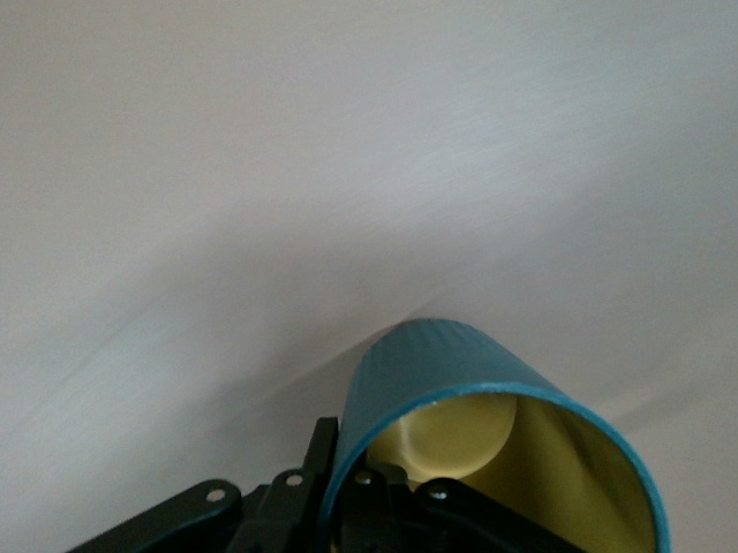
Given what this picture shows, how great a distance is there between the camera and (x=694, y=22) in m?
0.188

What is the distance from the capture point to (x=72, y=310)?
0.690 feet

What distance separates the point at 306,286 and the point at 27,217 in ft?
0.439

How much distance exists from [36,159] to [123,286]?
69mm

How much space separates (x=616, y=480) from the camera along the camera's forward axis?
0.470ft

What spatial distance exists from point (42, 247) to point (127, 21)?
110 mm

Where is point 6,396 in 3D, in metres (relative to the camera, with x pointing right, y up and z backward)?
(-0.179, -0.058, -0.217)

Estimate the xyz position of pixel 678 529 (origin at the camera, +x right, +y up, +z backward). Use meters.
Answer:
(0.151, -0.124, -0.218)

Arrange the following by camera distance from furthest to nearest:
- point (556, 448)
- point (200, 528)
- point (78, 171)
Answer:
point (78, 171) > point (556, 448) > point (200, 528)

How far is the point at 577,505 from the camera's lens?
15.9 centimetres

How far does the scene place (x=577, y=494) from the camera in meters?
0.161

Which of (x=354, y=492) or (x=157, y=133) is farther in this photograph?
(x=157, y=133)

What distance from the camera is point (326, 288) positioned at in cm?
20.6

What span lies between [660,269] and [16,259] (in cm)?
29.8

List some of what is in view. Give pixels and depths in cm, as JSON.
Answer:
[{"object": "cup", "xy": [484, 451], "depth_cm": 21.1}]

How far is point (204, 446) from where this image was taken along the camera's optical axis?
218 millimetres

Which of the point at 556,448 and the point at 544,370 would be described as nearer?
the point at 556,448

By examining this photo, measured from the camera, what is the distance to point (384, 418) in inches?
4.49
